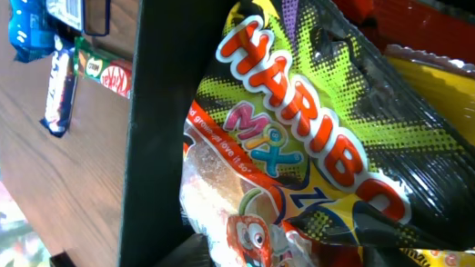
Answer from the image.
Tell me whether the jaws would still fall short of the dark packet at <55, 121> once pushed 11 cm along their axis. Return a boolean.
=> true
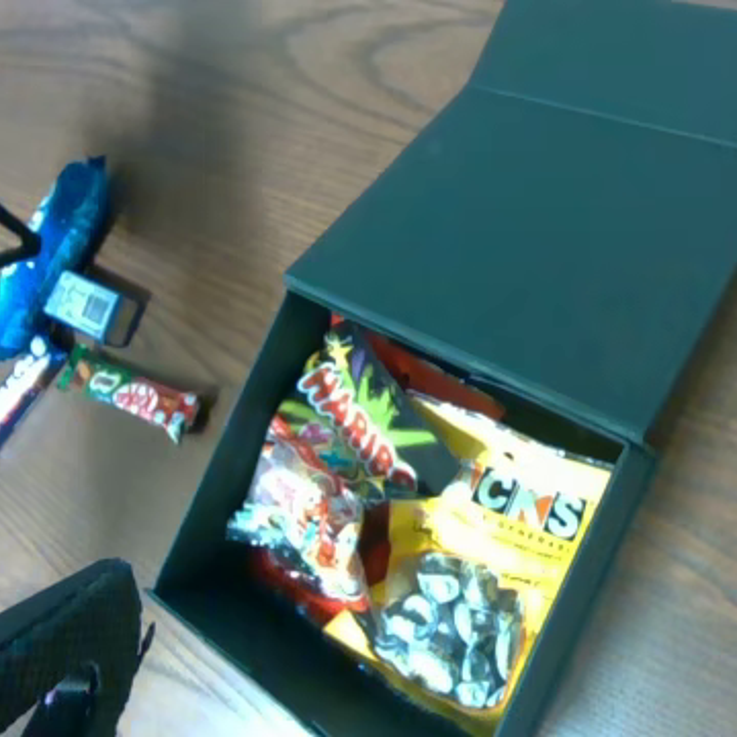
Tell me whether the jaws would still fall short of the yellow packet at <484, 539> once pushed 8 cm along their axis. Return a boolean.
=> true
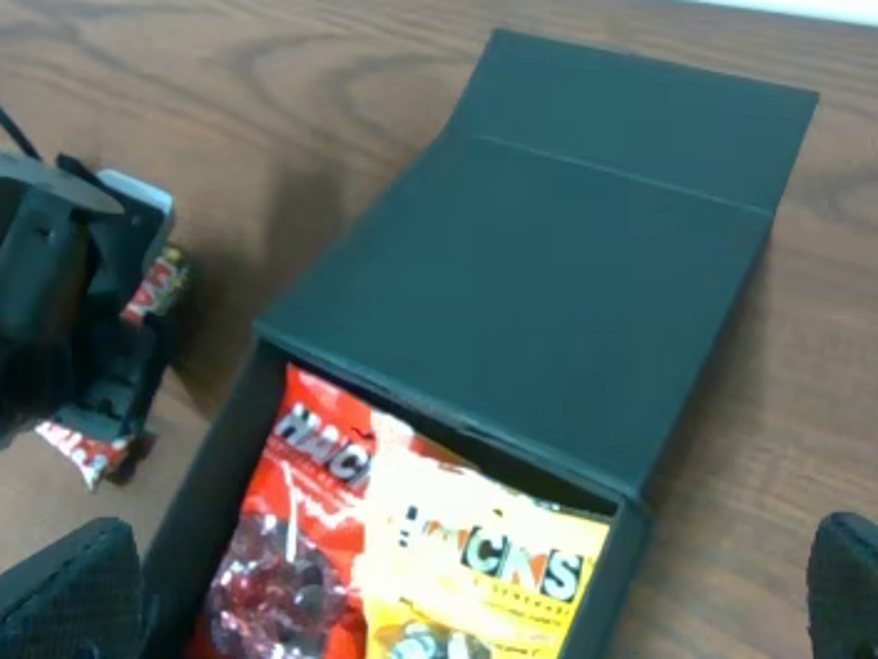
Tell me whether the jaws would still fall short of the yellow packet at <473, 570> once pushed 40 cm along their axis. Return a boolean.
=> false
